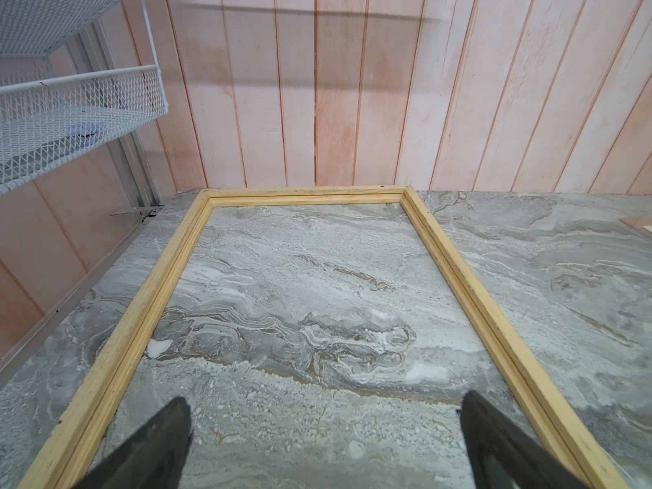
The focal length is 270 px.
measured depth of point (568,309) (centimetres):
27.9
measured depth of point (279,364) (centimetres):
22.4
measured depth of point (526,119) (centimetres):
43.6
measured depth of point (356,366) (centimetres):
22.3
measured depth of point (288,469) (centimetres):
16.8
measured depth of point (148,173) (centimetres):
44.9
